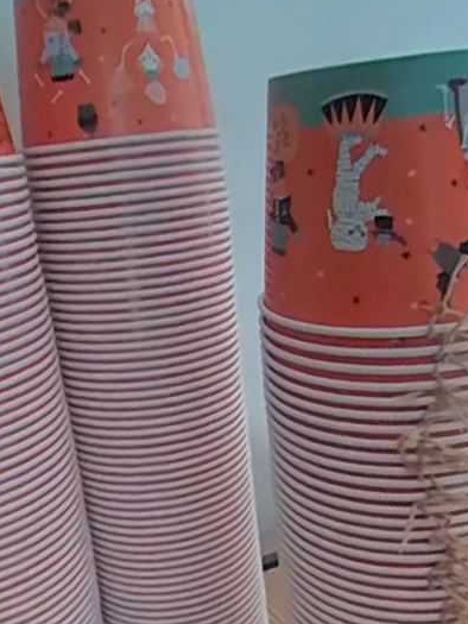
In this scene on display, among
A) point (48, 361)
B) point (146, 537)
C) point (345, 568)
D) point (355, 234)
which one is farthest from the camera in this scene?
point (146, 537)

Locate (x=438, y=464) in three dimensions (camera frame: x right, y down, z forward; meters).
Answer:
(0.109, 0.081, 0.377)

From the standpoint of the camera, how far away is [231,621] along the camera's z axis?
60.1 centimetres

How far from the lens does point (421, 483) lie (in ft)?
1.251

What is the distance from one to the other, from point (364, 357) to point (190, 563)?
300 millimetres

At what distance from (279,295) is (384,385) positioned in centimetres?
7.9

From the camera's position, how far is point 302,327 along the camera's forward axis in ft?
1.285

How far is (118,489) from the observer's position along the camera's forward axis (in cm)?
56.2

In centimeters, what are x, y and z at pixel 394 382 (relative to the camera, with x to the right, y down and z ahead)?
(8.4, 3.7, 37.2)

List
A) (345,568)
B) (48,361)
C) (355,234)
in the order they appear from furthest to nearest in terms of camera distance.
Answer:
1. (48,361)
2. (345,568)
3. (355,234)

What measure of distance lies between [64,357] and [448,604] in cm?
31.6

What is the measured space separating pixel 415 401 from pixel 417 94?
0.507ft

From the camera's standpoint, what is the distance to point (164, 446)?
570mm

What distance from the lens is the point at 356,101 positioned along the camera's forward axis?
35.4cm

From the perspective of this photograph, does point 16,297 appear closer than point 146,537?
Yes

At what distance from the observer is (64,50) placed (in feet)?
1.620

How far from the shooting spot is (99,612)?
57.4cm

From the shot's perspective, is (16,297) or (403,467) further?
(16,297)

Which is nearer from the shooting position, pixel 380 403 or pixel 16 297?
pixel 380 403

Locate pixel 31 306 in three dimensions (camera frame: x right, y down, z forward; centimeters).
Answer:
(-14.6, -0.4, 49.8)

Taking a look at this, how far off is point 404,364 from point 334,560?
171 mm

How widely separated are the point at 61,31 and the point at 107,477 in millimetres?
336

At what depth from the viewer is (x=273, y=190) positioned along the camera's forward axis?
1.322ft
